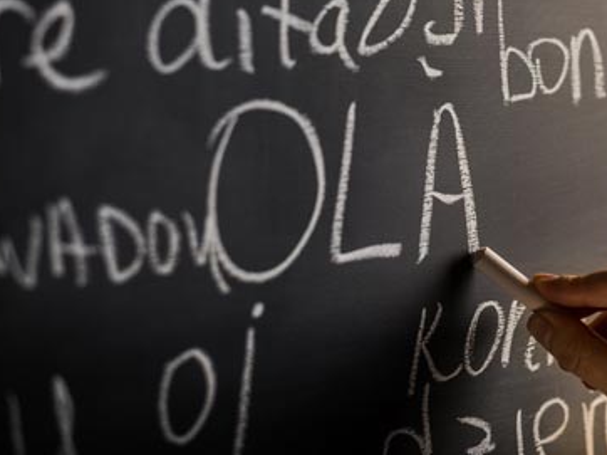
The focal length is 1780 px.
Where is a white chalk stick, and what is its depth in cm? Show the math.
Position in the image: (507, 277)
Endpoints: (477, 252), (545, 306)
Size in the image = √((545 - 477)² + (306 - 252)²) = 87 px
True size ≈ 3.6 cm
Distance = focal length · true size / size in the image = 1780 · 3.6 / 87 = 73.7 cm
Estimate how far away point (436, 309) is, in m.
0.738
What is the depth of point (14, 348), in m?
0.629
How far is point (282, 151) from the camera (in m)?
0.679
